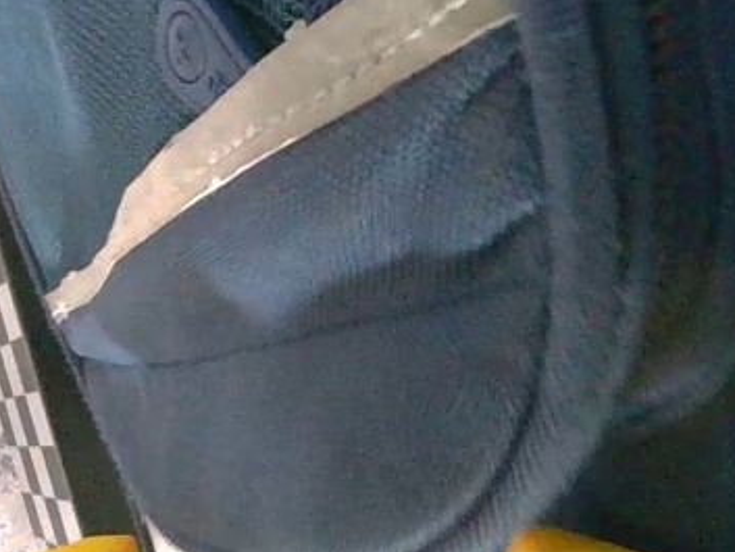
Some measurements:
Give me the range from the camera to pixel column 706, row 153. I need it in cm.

About 6.4 cm

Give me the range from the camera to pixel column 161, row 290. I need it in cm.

About 12.7 cm

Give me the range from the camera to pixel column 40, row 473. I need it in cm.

About 59.9 cm

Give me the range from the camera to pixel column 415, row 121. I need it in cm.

About 6.9 cm

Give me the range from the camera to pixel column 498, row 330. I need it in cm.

About 7.2 cm

